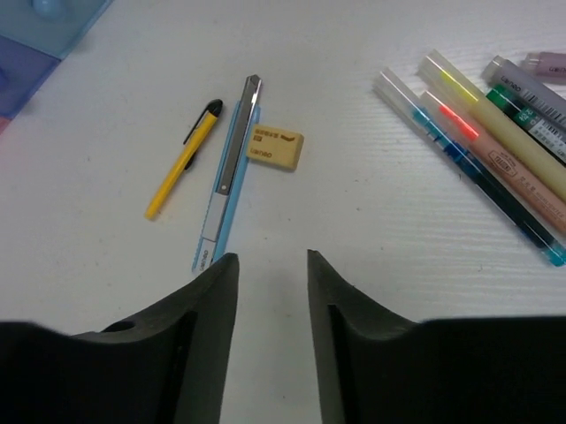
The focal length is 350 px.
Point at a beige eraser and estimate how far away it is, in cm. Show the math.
Location: (274, 147)
Edge pixels: (248, 140), (300, 153)
Size in the image = √((300 - 248)² + (153 - 140)²) = 54 px
Real size ≈ 3.4 cm
Distance = focal length · real size / size in the image = 350 · 3.4 / 54 = 22.0 cm
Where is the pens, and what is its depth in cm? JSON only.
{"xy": [517, 172], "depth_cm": 17.9}
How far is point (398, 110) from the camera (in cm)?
20.5
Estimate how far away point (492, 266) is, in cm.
19.3
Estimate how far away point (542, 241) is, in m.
0.18
